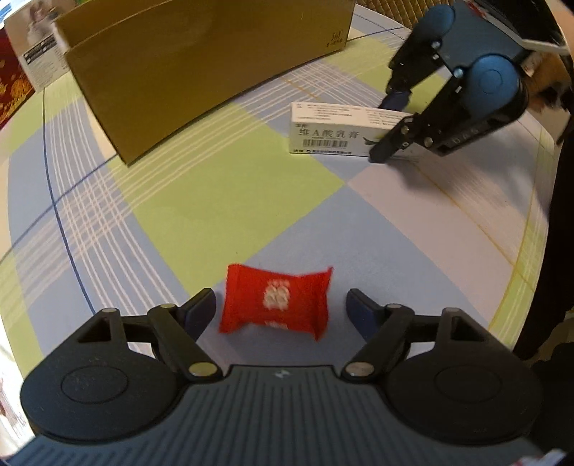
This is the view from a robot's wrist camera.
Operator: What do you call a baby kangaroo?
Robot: A baby kangaroo is called a joey.
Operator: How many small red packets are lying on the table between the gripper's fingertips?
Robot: Just one.
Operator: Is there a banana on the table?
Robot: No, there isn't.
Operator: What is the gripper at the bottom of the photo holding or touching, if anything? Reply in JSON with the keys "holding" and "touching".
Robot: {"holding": null, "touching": ["tablecloth"]}
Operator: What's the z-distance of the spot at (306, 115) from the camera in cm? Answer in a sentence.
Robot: I'd say 19.5 centimeters.
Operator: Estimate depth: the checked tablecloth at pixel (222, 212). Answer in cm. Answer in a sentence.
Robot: The depth is 19.7 centimeters.
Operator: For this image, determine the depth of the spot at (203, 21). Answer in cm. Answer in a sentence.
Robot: The camera is 15.4 centimeters from the spot at (203, 21).
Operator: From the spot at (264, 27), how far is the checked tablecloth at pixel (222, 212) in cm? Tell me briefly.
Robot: Straight line: 17.9 centimeters.
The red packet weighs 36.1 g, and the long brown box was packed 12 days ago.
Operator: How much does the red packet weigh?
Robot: The red packet weighs 36.1 g.
